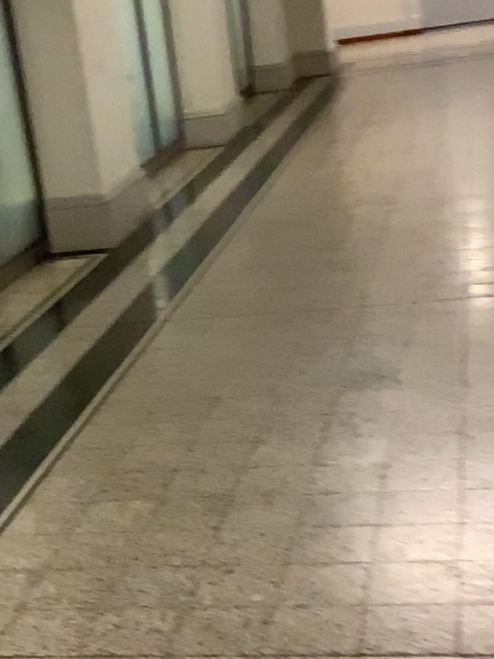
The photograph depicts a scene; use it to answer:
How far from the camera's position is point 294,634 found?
2.74m

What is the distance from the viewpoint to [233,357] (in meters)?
4.66

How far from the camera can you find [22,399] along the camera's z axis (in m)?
4.45

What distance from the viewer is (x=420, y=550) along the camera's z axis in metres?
3.05

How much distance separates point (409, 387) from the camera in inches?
163

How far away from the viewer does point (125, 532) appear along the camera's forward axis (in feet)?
10.9

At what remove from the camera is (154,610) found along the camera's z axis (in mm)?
2902

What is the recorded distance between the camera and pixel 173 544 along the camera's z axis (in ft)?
10.6
